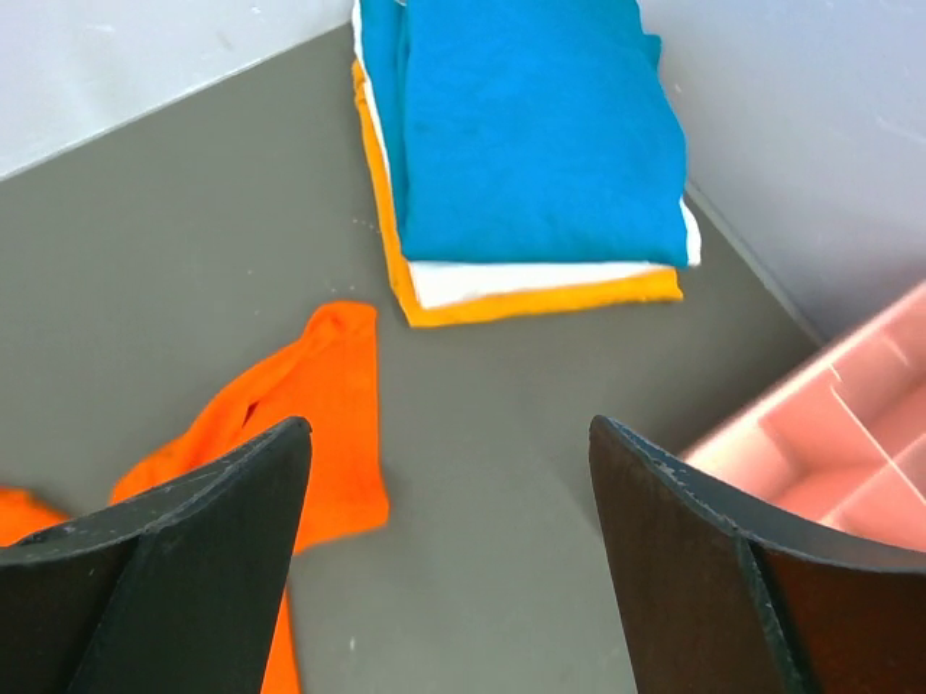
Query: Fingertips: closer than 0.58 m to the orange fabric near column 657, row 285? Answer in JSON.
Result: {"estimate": true}
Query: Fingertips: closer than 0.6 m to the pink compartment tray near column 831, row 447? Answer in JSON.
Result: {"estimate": true}
